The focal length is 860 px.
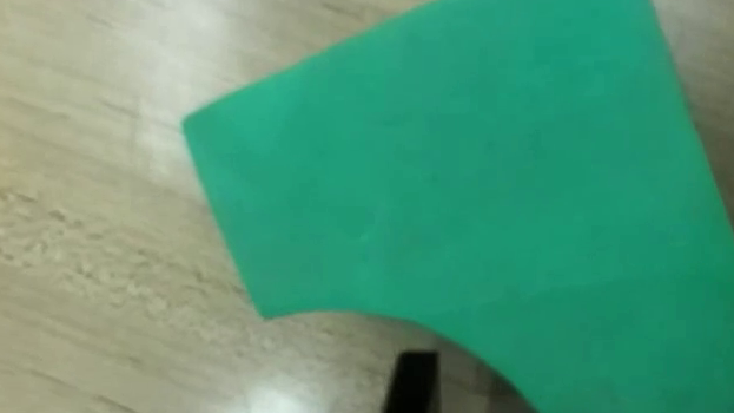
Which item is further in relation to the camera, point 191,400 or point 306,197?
point 191,400

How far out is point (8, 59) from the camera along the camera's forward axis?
0.691 feet

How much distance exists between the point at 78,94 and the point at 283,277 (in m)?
0.081

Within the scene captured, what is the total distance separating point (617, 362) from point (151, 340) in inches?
4.52

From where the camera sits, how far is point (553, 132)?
0.130m

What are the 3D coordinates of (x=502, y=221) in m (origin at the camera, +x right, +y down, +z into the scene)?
(0.021, 0.002, 0.134)

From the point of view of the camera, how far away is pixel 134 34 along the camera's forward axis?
199mm

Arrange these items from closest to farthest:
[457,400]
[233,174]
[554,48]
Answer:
[554,48], [233,174], [457,400]

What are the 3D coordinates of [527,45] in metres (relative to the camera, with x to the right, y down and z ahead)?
(0.024, -0.024, 0.131)

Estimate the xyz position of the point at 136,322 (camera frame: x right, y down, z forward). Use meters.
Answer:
(-0.051, 0.027, 0.205)

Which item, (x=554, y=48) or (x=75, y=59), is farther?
(x=75, y=59)

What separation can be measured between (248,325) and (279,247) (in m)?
0.049

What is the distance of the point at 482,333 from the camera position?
0.137 metres

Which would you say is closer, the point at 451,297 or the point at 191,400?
the point at 451,297

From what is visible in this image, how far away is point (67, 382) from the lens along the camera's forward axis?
212 millimetres

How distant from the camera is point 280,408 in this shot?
0.193 metres

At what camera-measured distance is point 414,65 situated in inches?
5.43

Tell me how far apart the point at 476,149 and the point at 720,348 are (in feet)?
0.159

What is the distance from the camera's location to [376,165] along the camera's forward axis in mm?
142

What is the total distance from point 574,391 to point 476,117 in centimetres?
4.6

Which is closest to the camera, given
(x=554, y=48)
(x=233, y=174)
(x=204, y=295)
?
(x=554, y=48)

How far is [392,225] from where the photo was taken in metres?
0.141
